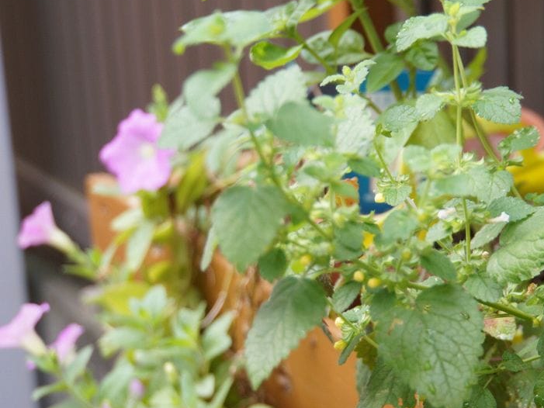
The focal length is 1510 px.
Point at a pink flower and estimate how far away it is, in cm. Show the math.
Pixel: (138, 154)
Edges: (133, 110), (141, 189)
Apparent size = √((141 − 133)² + (189 − 110)²) = 79 px
True size ≈ 5.9 cm
Distance = focal length × true size / apparent size = 1510 × 5.9 / 79 = 112.8 cm
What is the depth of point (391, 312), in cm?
62.2
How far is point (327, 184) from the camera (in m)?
0.621
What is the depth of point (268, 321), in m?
0.611
